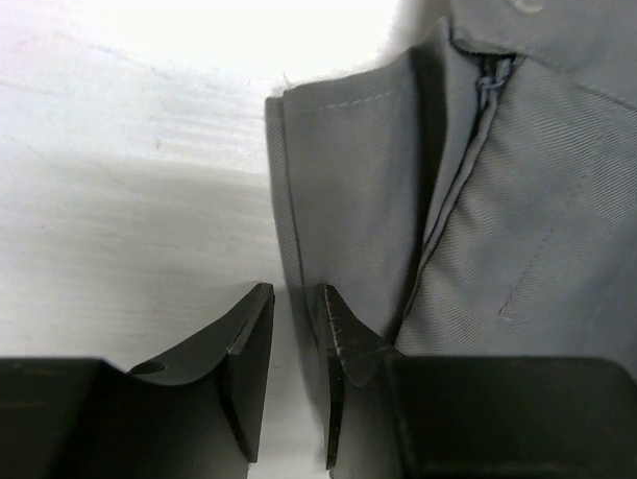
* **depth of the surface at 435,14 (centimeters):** 13.5
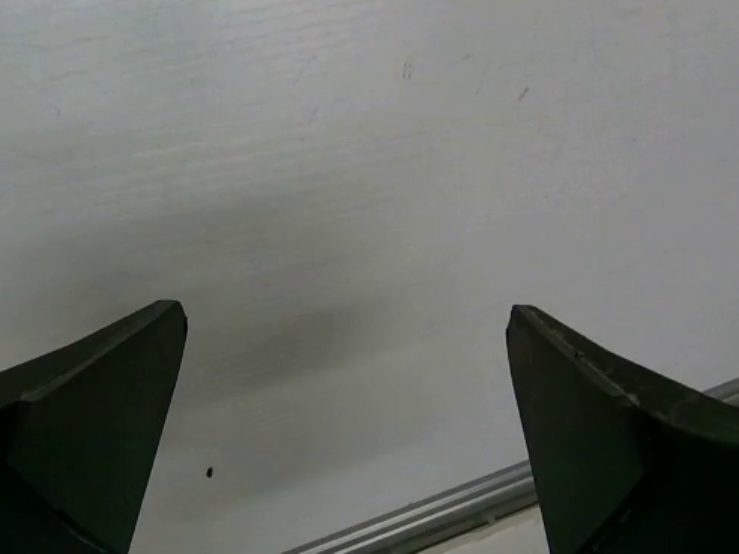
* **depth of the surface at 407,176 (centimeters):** 23.2
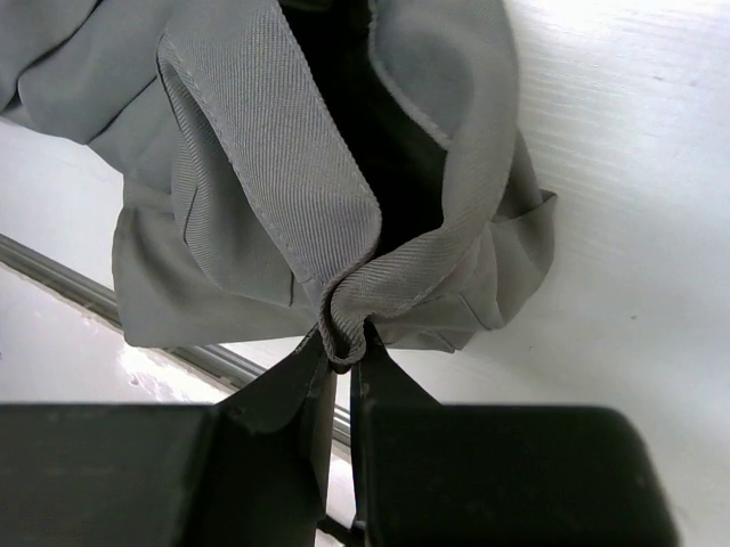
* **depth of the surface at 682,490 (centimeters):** 22.9
